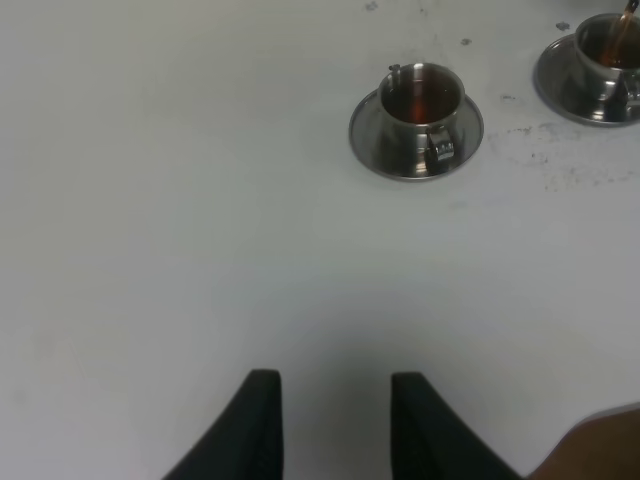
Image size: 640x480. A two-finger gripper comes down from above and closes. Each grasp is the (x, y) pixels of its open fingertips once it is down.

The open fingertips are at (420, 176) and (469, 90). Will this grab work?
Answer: Yes

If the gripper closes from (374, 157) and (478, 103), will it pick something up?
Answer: Yes

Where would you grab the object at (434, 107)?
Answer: [[355, 132], [476, 159]]

